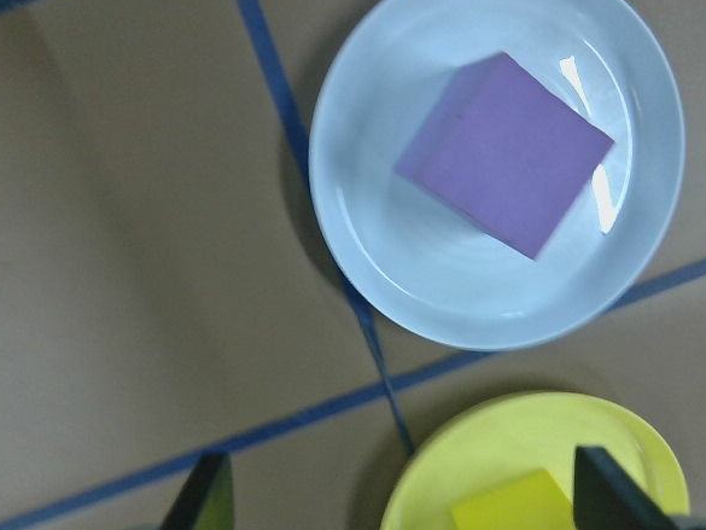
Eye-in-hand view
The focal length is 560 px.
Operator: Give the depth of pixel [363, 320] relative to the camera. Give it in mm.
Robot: 312 mm
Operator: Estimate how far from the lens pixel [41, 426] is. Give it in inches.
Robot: 12.2 in
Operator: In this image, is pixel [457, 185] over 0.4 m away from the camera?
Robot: nope
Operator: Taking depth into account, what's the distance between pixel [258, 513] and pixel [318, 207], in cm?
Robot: 18.8 cm
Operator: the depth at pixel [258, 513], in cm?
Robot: 33.4 cm
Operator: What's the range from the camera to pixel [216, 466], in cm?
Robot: 13.6 cm
